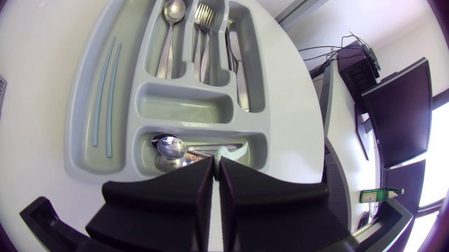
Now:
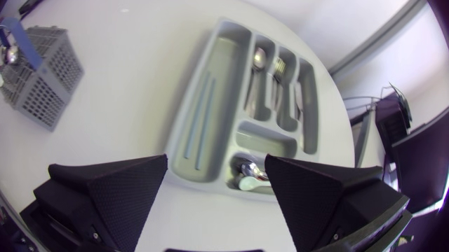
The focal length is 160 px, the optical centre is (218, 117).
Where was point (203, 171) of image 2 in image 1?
[115, 158]
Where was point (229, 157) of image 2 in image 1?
[134, 134]
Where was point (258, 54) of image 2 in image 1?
[175, 4]
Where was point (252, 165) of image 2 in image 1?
[170, 140]
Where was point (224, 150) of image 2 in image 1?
[127, 128]
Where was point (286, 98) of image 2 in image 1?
[215, 48]
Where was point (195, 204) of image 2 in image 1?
hidden
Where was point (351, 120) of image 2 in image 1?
[311, 71]
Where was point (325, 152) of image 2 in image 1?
[279, 107]
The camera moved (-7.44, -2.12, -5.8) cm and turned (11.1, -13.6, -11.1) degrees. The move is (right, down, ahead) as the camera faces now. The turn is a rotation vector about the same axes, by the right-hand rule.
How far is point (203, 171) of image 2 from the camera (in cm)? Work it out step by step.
Match in image 1: (115, 158)
Lens distortion: too large to triangulate
Estimated depth: about 23.9 cm
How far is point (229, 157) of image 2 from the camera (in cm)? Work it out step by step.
Match in image 1: (134, 134)
Lens distortion: too large to triangulate
Estimated depth: about 22.3 cm
